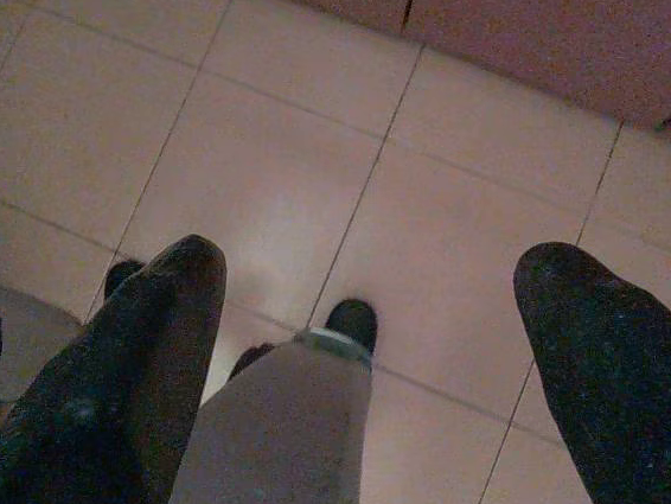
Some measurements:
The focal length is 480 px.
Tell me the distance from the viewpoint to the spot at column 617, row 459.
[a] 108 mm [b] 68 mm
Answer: b
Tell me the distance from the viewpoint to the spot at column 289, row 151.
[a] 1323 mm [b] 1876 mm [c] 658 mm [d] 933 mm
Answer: c
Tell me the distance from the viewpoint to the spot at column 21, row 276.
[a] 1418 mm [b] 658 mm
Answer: b
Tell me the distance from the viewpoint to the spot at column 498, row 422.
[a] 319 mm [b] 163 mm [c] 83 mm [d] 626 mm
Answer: d
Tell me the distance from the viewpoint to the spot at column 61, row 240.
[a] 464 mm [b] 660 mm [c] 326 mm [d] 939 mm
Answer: b
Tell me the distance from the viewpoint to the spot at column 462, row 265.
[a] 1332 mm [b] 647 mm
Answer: b
